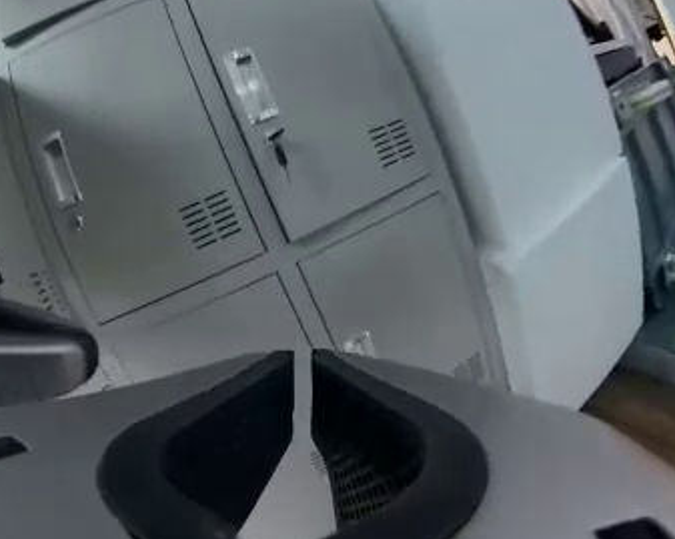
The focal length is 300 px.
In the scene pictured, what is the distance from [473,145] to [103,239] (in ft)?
1.856

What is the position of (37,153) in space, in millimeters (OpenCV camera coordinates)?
(-409, -137, 278)

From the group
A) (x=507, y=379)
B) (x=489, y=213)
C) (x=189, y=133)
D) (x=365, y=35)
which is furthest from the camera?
(x=507, y=379)

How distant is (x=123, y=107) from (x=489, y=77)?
57.7cm

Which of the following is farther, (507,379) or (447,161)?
(507,379)

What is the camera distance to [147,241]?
1.168ft

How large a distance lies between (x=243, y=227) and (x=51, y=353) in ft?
1.019

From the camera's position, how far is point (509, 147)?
46.0cm

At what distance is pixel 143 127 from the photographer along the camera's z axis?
0.321m

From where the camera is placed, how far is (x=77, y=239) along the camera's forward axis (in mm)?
324

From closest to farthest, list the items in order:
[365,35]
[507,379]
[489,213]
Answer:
[365,35] → [489,213] → [507,379]

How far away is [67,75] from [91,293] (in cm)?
31.2

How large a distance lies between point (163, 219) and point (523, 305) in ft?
1.916

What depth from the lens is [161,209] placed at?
0.353 m

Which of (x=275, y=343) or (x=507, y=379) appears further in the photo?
(x=507, y=379)

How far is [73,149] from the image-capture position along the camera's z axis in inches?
11.63

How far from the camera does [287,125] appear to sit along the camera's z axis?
0.373 m

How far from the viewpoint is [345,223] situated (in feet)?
1.432

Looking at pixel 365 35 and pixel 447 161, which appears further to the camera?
pixel 447 161

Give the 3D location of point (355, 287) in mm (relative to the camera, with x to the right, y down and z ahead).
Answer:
(27, 27, 462)

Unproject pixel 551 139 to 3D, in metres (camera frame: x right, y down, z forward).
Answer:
(0.420, -0.228, 0.490)

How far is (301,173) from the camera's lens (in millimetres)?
393

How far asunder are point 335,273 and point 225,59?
0.344m
